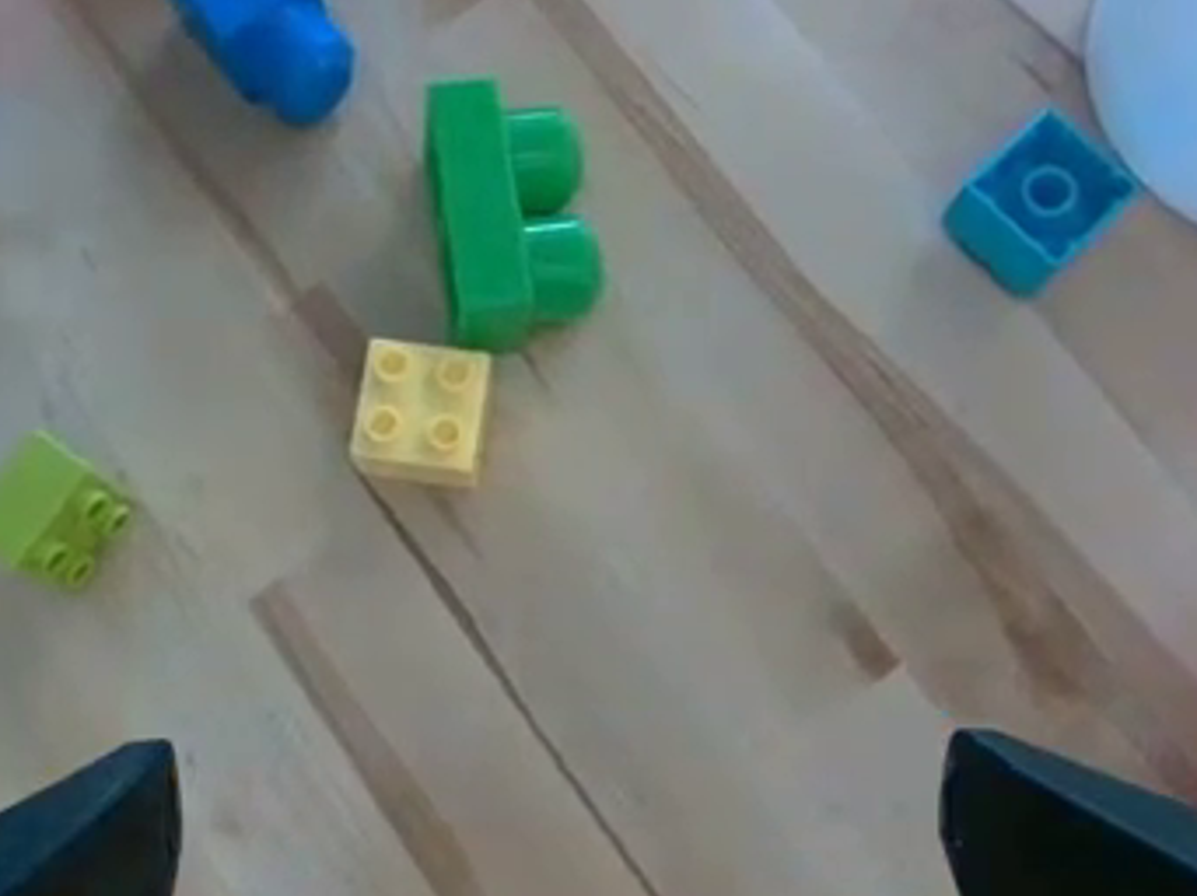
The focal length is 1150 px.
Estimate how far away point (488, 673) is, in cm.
29.9
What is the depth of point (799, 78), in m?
0.322
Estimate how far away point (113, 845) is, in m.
0.089
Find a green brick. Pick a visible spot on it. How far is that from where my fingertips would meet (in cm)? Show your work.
Where the fingertips would meet: at (597, 803), depth ≈ 10.9 cm
Green brick: at (47, 512), depth ≈ 27.9 cm
Ahead = object depth - fingertip depth = 27.9 - 10.9 = 17.0 cm
Right of the fingertips ≈ -11.8 cm
Down from the fingertips ≈ -4.2 cm
Distance = √(ahead² + right² + down²) = √(17.0² + (-11.8)² + (-4.2)²) = 21.1 cm
